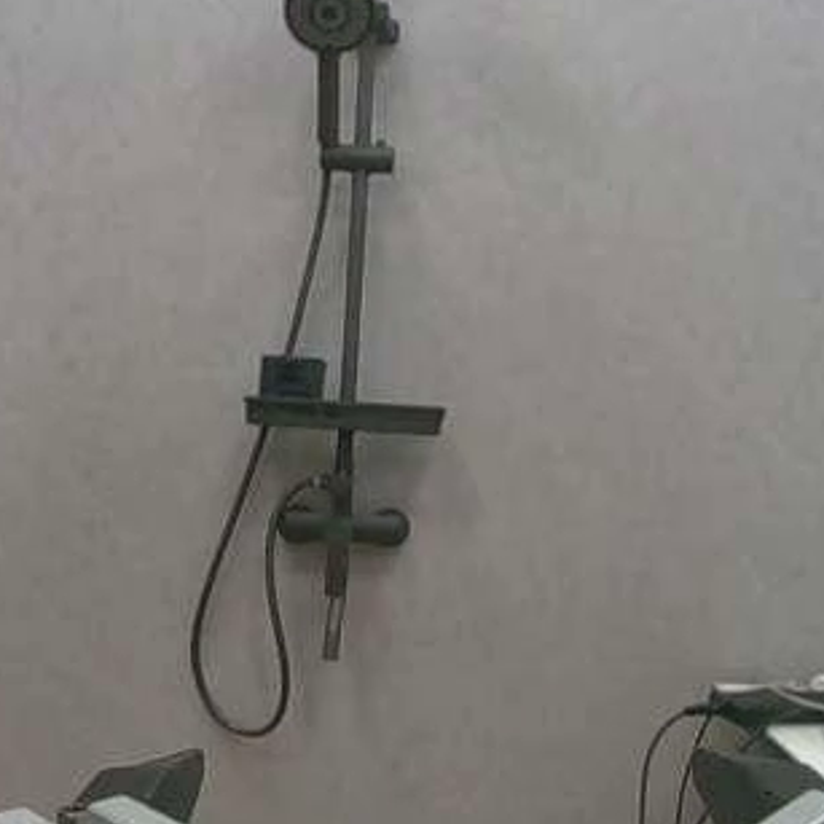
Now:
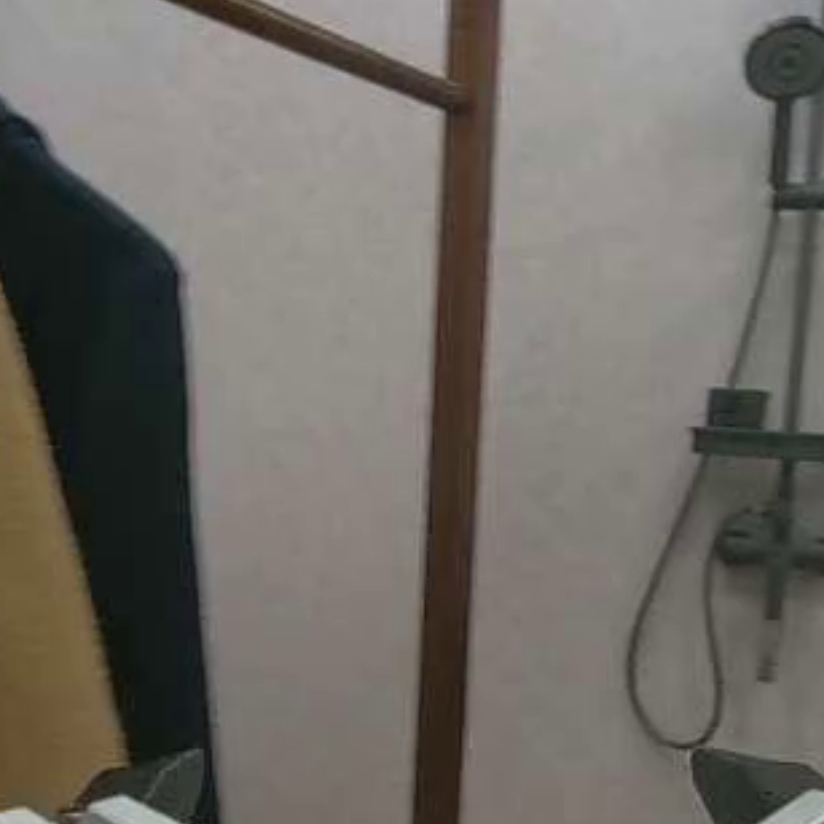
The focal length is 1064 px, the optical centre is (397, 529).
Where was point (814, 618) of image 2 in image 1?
[377, 592]
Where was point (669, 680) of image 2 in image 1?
[236, 664]
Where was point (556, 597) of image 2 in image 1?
[113, 583]
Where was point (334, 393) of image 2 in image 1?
out of view
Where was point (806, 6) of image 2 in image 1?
out of view
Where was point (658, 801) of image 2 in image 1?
[230, 792]
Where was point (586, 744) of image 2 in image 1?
[152, 740]
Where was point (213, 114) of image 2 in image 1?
out of view
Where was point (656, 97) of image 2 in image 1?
[201, 40]
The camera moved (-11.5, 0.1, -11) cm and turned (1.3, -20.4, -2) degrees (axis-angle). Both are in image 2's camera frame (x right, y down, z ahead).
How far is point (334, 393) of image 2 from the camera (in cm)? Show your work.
In image 1: out of view, so can't triangulate
Depth by eye ≈ 192.2 cm
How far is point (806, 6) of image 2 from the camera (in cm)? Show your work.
In image 1: out of view, so can't triangulate
Depth by eye ≈ 158.0 cm
